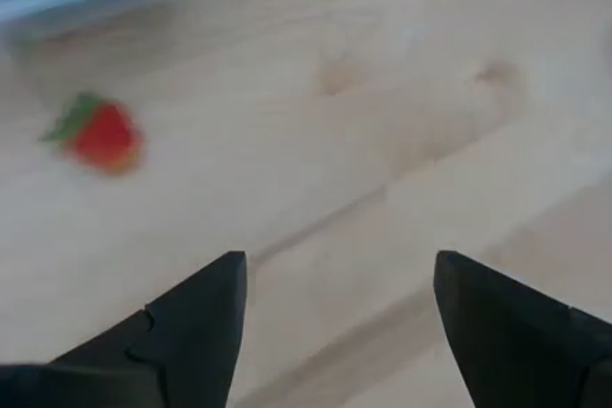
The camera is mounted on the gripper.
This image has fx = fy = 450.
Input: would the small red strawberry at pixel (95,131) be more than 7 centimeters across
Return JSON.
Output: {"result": false}
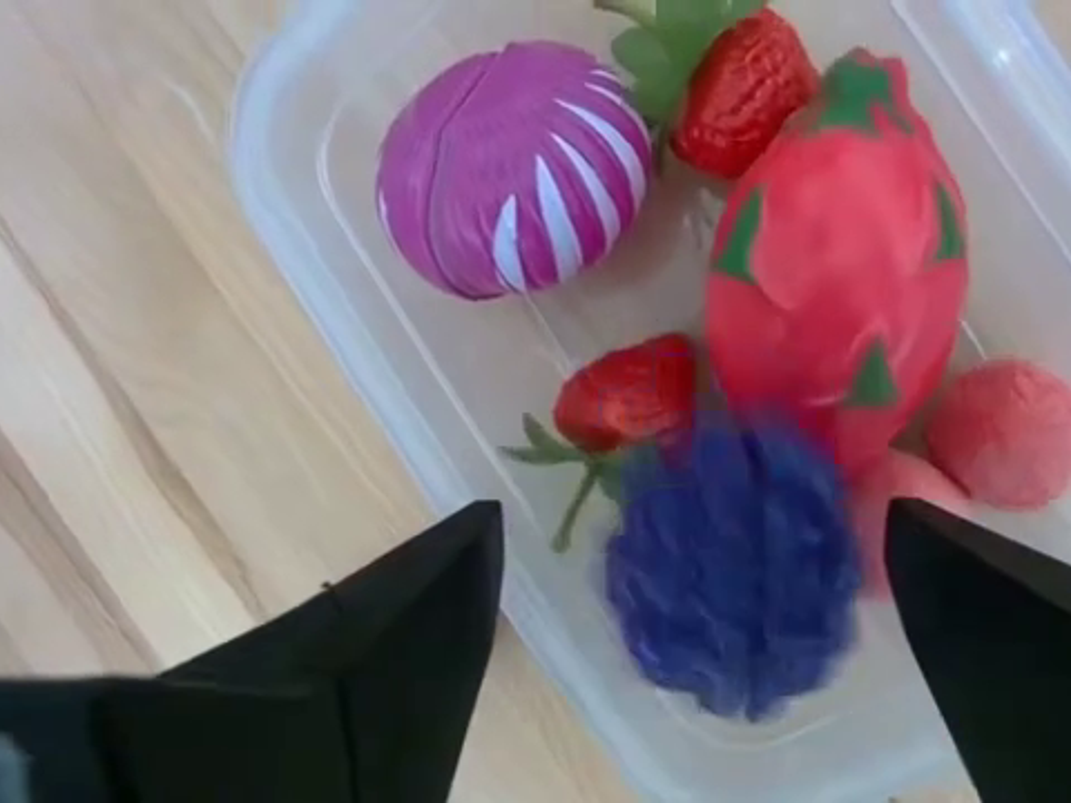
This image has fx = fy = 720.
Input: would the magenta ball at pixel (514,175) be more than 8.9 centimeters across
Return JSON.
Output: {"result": false}
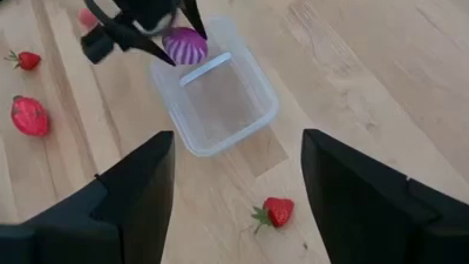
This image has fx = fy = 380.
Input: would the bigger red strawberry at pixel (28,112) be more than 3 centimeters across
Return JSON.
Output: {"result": true}
